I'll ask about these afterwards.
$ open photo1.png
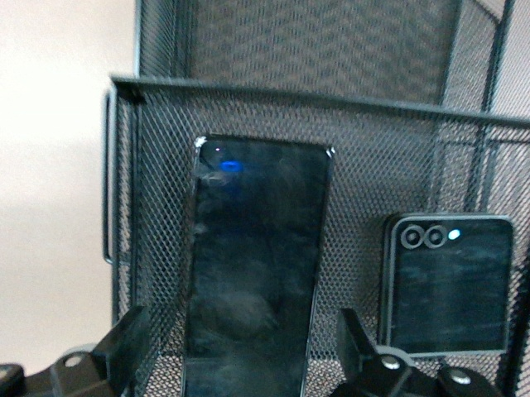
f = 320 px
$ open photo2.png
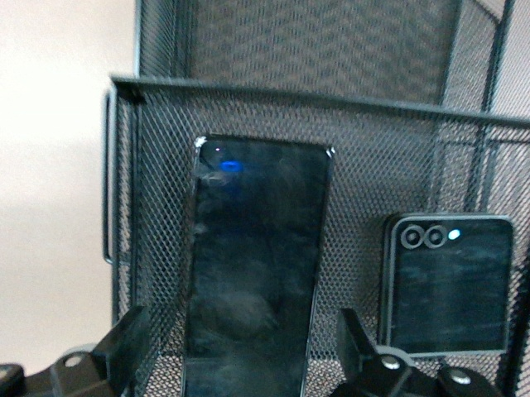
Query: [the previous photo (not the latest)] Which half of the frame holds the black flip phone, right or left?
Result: right
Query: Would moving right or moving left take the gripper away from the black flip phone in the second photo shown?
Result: left
